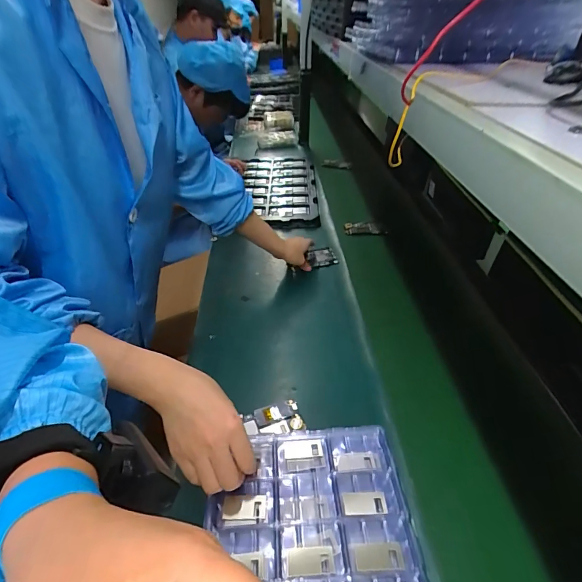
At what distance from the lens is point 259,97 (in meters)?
2.194

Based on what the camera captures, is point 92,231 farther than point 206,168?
No

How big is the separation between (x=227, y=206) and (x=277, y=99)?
175.6 centimetres

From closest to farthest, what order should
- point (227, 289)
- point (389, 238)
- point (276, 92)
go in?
point (227, 289) < point (389, 238) < point (276, 92)

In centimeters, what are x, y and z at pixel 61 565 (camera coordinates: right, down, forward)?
(-8.9, 10.7, 14.6)

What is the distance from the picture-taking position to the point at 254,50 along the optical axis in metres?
2.366

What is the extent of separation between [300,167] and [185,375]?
115.3cm

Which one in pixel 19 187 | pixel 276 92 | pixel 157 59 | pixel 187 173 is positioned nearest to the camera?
pixel 19 187

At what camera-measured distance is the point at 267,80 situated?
87.35 inches

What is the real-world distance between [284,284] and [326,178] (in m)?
0.586

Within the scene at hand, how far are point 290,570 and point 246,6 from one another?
7.849ft

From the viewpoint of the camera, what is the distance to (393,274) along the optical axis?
1.040 metres

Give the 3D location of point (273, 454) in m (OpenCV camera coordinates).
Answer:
(-0.020, 0.191, 0.437)

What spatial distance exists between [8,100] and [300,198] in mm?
955

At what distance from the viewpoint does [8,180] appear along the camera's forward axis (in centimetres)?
33.4

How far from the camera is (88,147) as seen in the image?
0.403m

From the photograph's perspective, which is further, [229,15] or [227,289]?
[229,15]

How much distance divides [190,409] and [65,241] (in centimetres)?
22.8

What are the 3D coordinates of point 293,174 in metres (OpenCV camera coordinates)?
(0.011, -0.430, 1.374)

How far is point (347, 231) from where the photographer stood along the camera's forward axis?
1.106 m

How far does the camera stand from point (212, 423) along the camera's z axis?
37.4 centimetres

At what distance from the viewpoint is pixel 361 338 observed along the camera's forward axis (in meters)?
0.758

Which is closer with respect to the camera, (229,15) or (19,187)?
(19,187)
